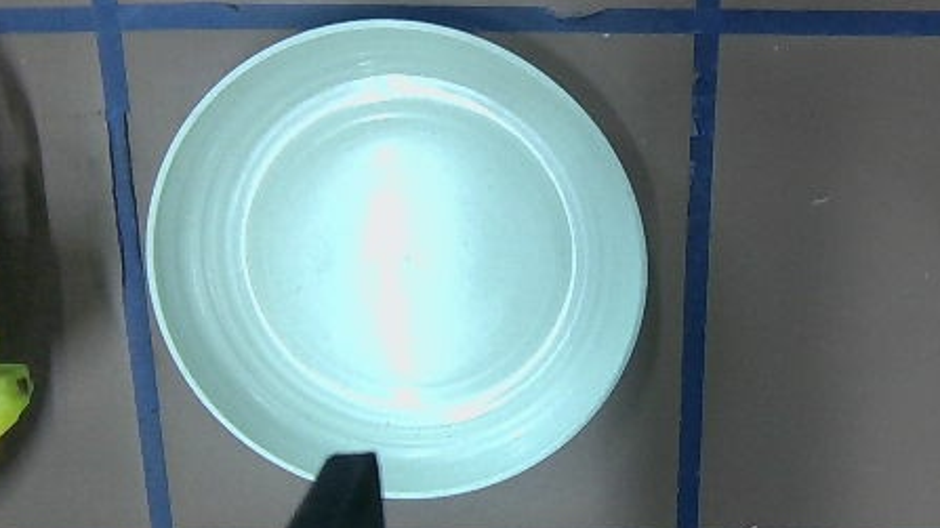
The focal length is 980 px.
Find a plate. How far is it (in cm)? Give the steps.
Position in the image: (394, 236)
Edges: (152, 202), (642, 312)
Span in pixels = √((642 − 152)² + (312 − 202)²) = 502 px
True span ≈ 19.9 cm
Depth = focal length × true span ÷ span in pixels = 980 × 19.9 ÷ 502 = 38.8 cm
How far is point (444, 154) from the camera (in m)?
0.401
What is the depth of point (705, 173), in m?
0.411
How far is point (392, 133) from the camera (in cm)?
39.8
